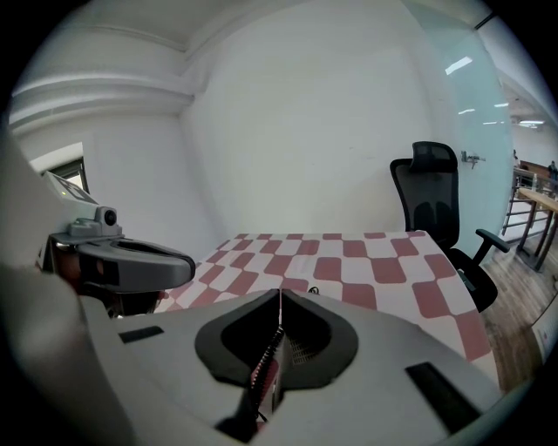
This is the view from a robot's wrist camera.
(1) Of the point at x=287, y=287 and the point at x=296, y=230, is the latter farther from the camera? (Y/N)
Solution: Y
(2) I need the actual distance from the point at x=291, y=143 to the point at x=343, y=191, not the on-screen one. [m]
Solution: Approx. 0.503m
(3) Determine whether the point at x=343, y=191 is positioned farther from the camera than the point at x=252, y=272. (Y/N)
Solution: Y
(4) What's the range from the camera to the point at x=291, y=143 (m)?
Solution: Approx. 0.851m
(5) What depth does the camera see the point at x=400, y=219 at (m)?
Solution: Approx. 0.768m
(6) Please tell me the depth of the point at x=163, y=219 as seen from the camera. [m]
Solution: Approx. 0.975m
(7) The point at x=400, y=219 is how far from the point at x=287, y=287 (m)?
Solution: Approx. 1.003m
